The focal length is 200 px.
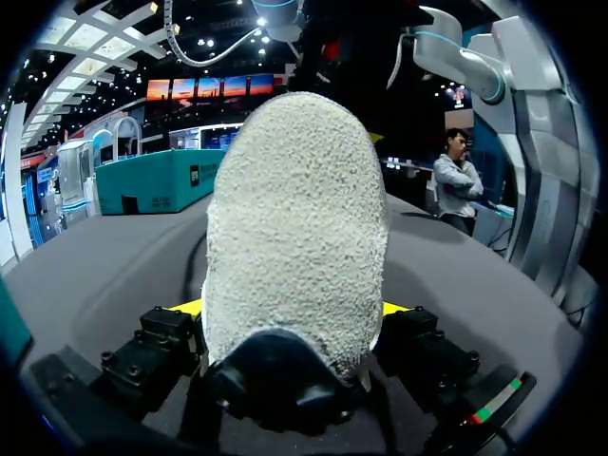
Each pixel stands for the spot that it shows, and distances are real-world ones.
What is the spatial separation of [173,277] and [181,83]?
580.1 centimetres

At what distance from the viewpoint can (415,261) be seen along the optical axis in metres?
0.22

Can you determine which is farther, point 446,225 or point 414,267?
point 446,225

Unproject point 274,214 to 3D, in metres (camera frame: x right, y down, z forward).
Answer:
(-0.006, -0.004, 0.058)

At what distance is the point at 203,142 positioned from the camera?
4355 mm

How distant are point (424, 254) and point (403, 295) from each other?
0.370 ft

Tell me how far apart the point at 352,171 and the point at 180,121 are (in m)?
5.58

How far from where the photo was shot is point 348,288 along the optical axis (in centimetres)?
5.7

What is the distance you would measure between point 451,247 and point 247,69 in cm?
554.9

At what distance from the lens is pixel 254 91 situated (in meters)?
4.11

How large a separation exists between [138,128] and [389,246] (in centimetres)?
619.4

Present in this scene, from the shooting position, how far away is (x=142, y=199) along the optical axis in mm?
372

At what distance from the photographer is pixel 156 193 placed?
1.217 feet

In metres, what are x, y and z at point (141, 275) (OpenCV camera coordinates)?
(-0.175, 0.055, 0.174)

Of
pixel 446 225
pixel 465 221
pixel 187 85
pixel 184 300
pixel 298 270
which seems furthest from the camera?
pixel 187 85

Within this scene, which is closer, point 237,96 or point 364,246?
point 364,246

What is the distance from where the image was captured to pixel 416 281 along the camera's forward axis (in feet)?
0.60

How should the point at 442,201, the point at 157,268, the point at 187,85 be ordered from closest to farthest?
the point at 157,268 < the point at 442,201 < the point at 187,85

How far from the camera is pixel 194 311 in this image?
0.278ft

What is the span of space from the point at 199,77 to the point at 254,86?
1505mm

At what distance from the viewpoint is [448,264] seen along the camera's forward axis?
0.683 feet

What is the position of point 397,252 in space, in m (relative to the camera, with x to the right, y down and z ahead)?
(0.138, 0.035, 0.247)

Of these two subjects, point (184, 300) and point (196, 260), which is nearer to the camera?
point (184, 300)
